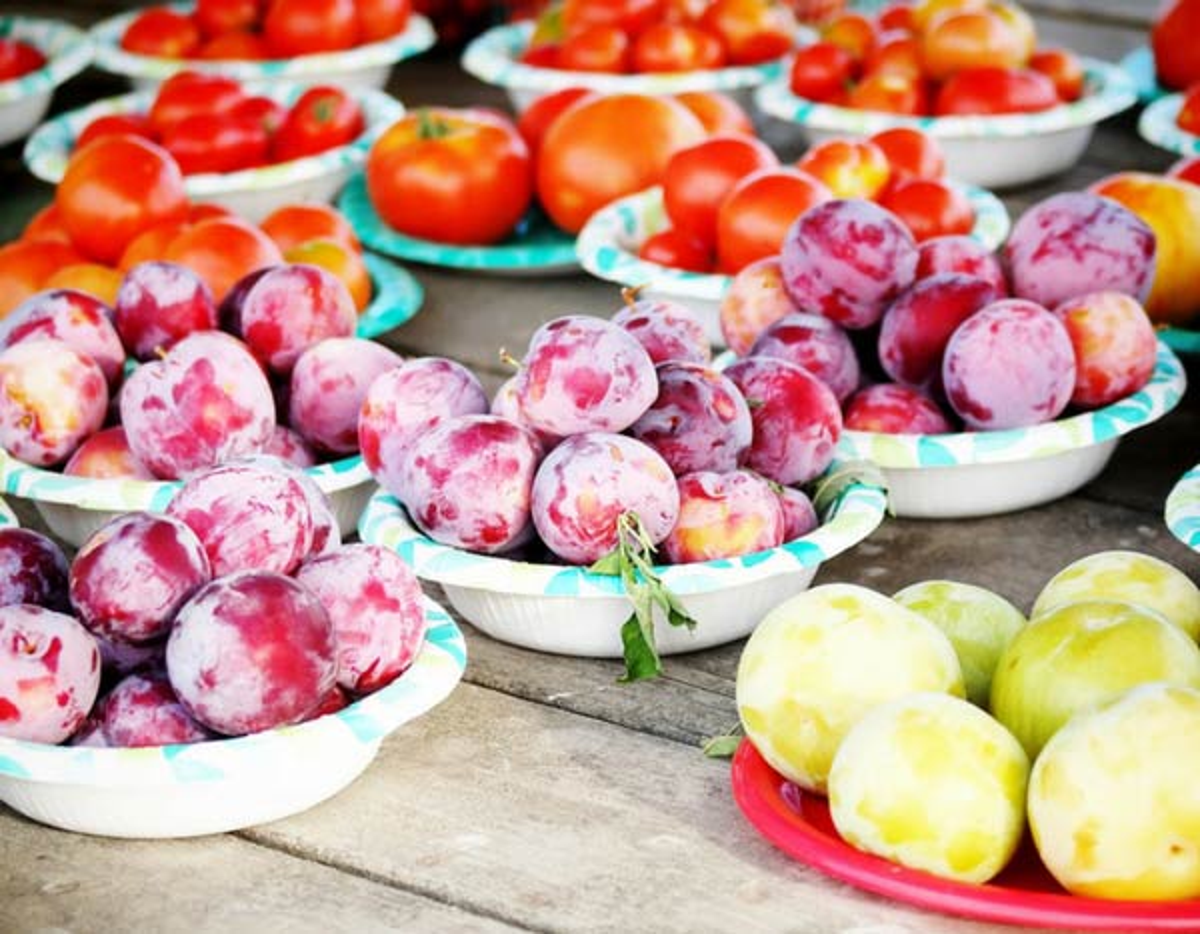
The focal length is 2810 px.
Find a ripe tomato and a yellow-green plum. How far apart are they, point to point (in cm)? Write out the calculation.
Ripe tomato: pixel (609, 153), depth ≈ 125.6 cm
Yellow-green plum: pixel (833, 673), depth ≈ 81.4 cm
Offset across the image ≈ 21.0 cm
Depth offset = 125.6 − 81.4 = 44.2 cm
Distance = √(offset across the image² + depth offset²) = √(21.0² + 44.2²) = 48.9 cm
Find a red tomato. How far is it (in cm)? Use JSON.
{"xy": [451, 177], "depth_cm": 125.9}
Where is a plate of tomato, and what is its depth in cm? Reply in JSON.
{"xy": [233, 137], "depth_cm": 131.6}
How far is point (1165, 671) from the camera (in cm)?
79.3
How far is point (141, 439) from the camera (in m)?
0.960
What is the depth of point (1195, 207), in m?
1.132
